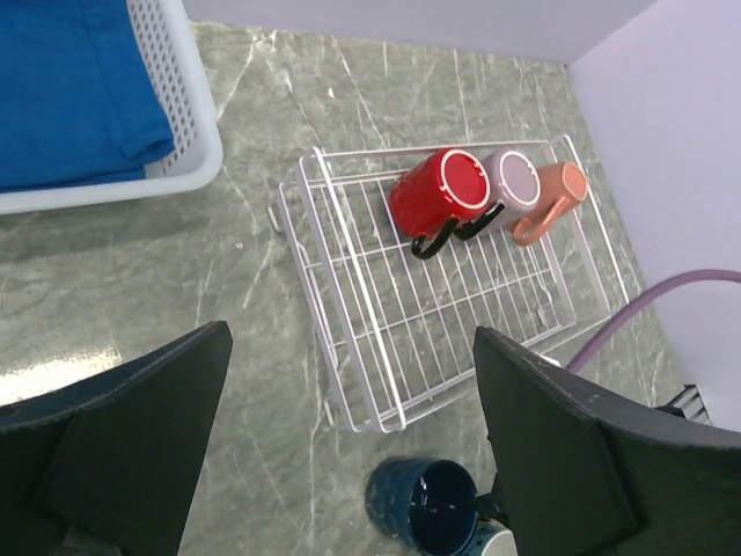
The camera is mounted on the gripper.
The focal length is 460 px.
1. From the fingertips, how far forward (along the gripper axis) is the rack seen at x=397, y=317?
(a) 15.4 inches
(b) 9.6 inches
(b)
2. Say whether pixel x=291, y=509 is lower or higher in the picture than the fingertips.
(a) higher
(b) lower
(b)
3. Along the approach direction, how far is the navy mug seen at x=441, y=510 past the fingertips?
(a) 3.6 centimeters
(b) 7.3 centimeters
(a)
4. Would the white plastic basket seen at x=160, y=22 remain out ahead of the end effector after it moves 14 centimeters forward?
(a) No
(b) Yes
(b)
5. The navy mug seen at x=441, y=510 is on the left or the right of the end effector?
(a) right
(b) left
(a)
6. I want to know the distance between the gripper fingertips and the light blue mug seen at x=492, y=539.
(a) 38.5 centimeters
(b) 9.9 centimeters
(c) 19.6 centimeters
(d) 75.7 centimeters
(a)
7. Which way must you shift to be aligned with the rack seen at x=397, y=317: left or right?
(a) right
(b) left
(a)
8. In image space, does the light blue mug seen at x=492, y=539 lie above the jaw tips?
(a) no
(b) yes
(a)
